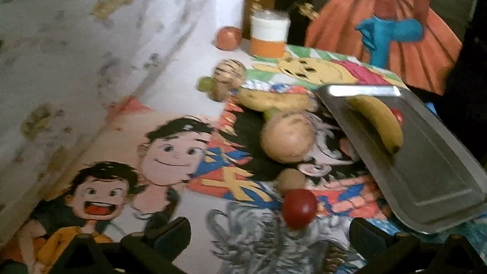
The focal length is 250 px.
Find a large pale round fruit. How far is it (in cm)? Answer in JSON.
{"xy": [287, 137], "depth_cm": 22.7}
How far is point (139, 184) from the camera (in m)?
0.21
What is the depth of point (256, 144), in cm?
27.7
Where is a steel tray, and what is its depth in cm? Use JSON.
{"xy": [435, 168], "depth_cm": 27.5}
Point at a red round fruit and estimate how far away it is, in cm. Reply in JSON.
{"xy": [300, 208], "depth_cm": 18.6}
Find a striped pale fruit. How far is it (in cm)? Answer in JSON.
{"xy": [231, 70], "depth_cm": 34.7}
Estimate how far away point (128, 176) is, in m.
0.22
